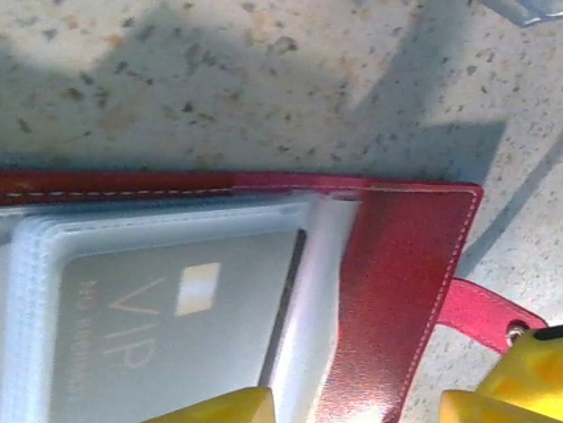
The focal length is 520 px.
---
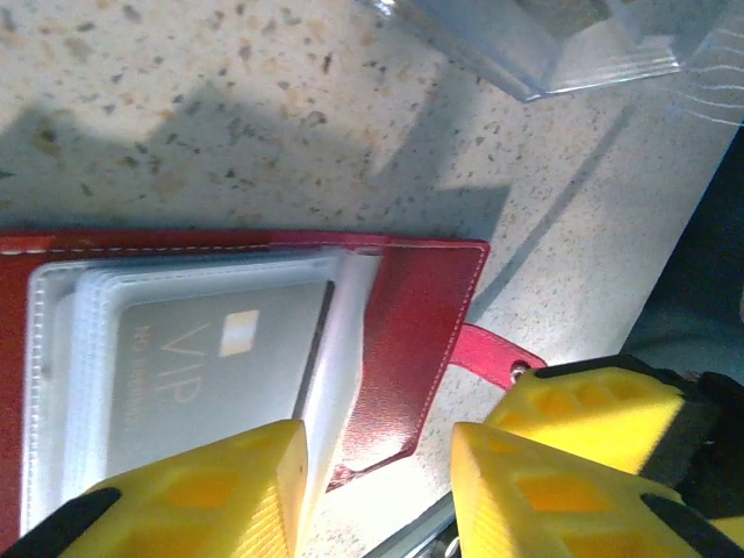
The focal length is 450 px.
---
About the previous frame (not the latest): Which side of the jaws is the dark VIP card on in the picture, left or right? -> left
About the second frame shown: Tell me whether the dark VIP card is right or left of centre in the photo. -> left
